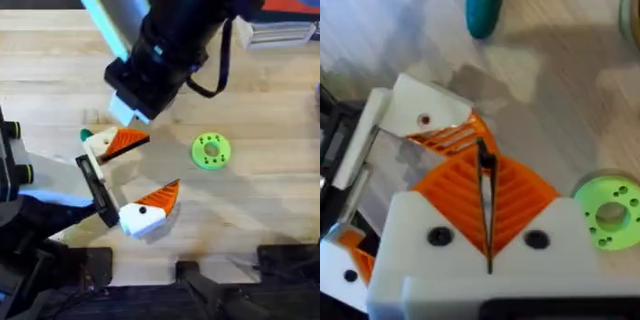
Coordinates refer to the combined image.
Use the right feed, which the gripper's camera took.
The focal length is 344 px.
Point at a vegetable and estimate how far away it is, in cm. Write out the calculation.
Pixel: (484, 5)
Opposite edges: (464, 8), (500, 11)
Apparent size = √((500 - 464)² + (11 - 8)²) = 36 px
Actual size ≈ 3.6 cm
Depth = focal length × actual size / apparent size = 344 × 3.6 / 36 = 34.4 cm
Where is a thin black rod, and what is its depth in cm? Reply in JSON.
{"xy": [488, 160], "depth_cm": 18.1}
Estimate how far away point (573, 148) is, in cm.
39.2
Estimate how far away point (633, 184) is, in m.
0.374
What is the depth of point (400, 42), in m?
0.387
